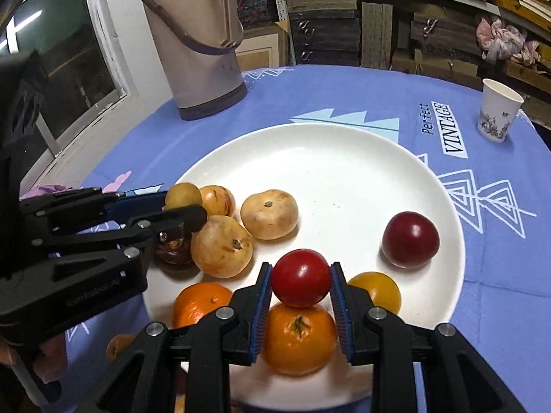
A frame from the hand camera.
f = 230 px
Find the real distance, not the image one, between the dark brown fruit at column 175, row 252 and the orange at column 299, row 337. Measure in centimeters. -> About 11.5 centimeters.
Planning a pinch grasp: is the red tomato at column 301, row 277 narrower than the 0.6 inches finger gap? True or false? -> False.
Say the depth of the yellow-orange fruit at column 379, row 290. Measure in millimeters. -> About 118 millimeters.
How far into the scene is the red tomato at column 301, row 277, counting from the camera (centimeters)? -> About 10.3 centimeters.
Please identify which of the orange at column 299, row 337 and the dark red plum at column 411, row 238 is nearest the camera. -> The orange.
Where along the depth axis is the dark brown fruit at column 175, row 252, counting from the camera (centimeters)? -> About 15.9 centimeters.
